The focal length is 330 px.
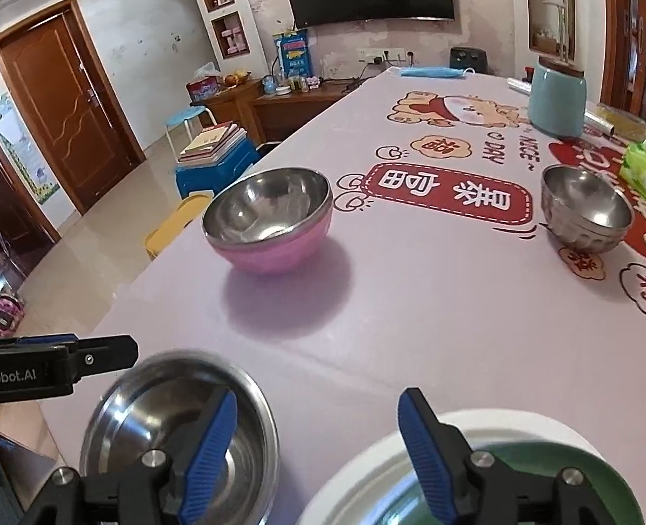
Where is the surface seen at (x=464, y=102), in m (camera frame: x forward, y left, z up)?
(0.591, -0.293, 0.343)

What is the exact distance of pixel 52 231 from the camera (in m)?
2.272

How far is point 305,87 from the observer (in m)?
2.140

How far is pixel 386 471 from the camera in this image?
16.3 centimetres

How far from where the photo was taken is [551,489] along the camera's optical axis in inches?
2.23

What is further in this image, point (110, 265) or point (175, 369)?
point (110, 265)

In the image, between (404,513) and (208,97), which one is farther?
(208,97)

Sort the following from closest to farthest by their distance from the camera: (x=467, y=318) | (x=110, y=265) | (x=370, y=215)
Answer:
(x=467, y=318)
(x=370, y=215)
(x=110, y=265)

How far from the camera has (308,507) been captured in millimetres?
152

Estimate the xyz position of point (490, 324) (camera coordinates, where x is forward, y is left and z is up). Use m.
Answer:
(0.238, -0.135, -0.046)

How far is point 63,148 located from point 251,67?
1.919m

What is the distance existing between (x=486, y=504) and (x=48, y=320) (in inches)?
93.95

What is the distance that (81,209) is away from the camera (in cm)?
250.5

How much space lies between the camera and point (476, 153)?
1.419 feet

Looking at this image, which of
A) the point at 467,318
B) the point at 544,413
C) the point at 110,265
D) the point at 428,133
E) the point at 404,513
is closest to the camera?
the point at 404,513

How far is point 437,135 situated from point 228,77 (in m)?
2.344

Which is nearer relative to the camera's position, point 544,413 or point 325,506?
point 325,506

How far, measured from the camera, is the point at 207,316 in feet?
0.976

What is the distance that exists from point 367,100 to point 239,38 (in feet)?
7.450

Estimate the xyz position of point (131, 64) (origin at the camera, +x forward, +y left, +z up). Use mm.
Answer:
(2557, 1941, 2152)

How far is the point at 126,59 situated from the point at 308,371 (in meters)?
3.743

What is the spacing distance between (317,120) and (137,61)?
335.2 centimetres

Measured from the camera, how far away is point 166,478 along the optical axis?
0.065 meters
